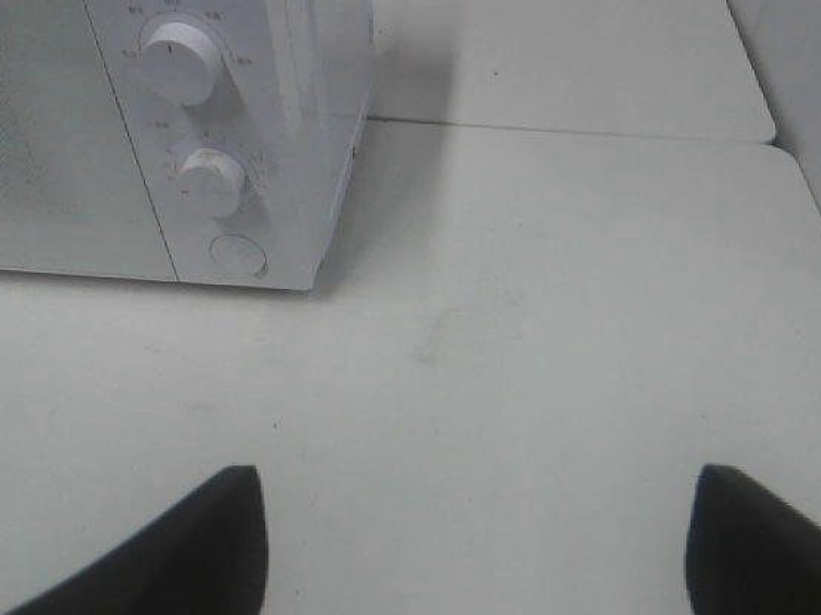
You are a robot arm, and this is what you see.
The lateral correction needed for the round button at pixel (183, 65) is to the left.
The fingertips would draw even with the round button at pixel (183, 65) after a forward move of 11.8 inches.
